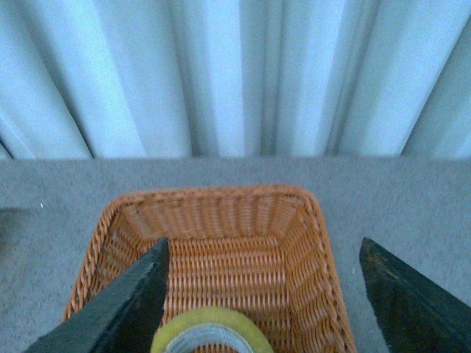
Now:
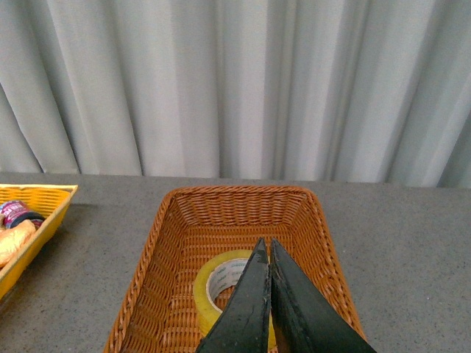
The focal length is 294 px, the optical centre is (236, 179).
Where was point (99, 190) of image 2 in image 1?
[35, 185]
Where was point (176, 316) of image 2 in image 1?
out of view
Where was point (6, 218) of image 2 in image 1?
out of view
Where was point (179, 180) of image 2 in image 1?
[139, 164]
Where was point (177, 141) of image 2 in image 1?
[128, 115]
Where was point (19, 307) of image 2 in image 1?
out of view
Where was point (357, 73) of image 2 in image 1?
[382, 2]
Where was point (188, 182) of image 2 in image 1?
[150, 167]
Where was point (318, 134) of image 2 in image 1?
[321, 98]
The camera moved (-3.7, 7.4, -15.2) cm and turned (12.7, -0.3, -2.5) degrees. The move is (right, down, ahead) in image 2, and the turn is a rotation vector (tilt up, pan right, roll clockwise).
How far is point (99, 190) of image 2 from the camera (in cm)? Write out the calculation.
In image 1: (35, 185)
Lens distortion: small
Without the rotation = (35, 185) rotated by (-12.7, 0.3, 2.5) degrees = (30, 242)
Shift in x = 30 - 99 = -69 px
Pixels from centre = 30 - 236 = -206 px
Depth = (focal length · move right - pixels from centre · move ahead) / shift = (294 · (-3.7) - (-206) · (-15.2)) / (-69) = (-1087.8 - 3131.2) / (-69) = -4219 / (-69) = 61.1 cm
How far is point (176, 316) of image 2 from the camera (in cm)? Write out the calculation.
In image 1: out of view, so can't triangulate
Depth ≈ 35.3 cm
